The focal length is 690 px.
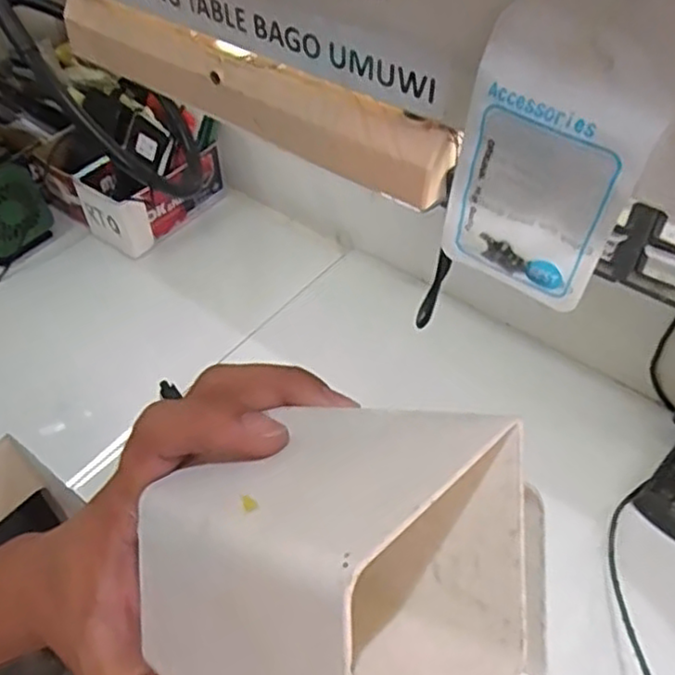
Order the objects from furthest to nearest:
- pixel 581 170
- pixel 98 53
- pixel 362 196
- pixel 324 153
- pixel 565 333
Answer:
pixel 362 196, pixel 565 333, pixel 98 53, pixel 324 153, pixel 581 170

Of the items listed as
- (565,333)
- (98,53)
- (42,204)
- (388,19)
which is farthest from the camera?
(42,204)

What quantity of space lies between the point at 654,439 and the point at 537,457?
0.12 m

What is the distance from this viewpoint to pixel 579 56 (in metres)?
0.28

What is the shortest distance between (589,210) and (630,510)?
0.46 metres

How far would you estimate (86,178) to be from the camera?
2.935ft

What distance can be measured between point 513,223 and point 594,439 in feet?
1.68

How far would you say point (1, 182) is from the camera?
88.8cm

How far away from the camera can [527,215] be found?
34.5cm

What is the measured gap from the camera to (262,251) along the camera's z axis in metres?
0.94

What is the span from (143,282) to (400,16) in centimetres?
65.7

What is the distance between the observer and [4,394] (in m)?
0.78

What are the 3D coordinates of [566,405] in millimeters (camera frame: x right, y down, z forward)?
(267, 81, 821)

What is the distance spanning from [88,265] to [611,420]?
2.290ft

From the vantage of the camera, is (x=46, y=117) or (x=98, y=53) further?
(x=46, y=117)

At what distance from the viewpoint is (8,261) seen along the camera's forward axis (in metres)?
0.92

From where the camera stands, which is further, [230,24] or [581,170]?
[230,24]

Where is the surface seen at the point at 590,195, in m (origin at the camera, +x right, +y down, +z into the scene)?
(0.109, -0.061, 0.310)

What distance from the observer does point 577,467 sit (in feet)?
2.57

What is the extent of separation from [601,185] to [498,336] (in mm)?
575

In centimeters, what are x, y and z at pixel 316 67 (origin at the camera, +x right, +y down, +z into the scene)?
(-1.2, -14.9, 38.8)

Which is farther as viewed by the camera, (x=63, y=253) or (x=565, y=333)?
(x=63, y=253)

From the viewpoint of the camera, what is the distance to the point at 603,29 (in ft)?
0.90
